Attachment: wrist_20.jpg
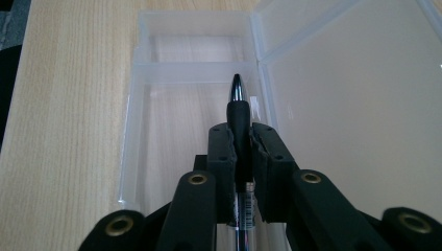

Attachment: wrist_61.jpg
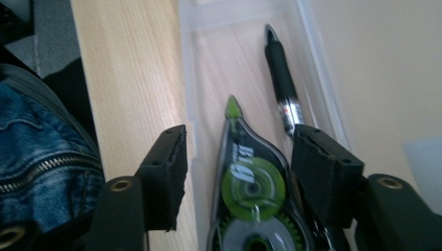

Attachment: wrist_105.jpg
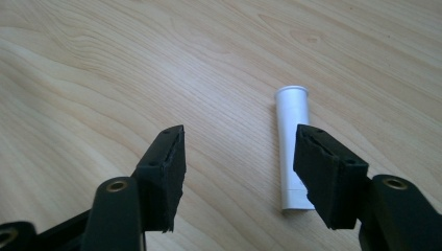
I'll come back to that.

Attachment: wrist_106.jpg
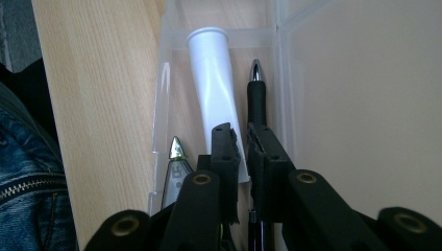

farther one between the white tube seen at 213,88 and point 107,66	point 107,66
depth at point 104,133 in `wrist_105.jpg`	18.6 cm
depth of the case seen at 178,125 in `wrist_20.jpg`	13.4 cm
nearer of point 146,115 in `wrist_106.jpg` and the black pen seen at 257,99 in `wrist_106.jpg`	the black pen seen at 257,99 in `wrist_106.jpg`
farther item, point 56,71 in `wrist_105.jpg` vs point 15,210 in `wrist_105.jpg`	point 56,71 in `wrist_105.jpg`
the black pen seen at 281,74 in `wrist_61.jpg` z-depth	13.2 cm
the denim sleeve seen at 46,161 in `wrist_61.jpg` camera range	15.8 cm
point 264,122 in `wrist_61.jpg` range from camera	13.6 cm
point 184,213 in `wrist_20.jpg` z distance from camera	5.5 cm
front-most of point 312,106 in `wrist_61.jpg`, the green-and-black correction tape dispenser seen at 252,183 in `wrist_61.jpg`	the green-and-black correction tape dispenser seen at 252,183 in `wrist_61.jpg`
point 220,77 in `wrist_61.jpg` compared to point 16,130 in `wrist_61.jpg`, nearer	point 220,77 in `wrist_61.jpg`
